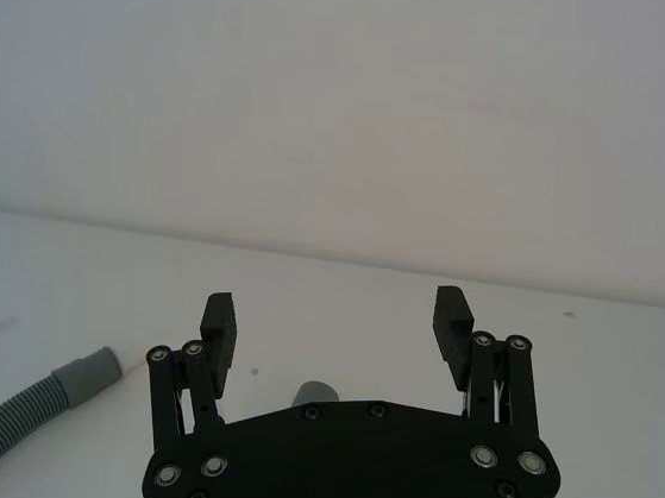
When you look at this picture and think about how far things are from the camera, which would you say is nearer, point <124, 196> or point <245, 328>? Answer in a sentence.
I'd say point <245, 328>.

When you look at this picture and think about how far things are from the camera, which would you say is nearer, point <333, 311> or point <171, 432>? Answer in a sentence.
I'd say point <171, 432>.

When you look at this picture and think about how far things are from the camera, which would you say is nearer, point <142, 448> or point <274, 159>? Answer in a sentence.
I'd say point <142, 448>.

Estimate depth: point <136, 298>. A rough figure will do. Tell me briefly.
Around 41 centimeters.

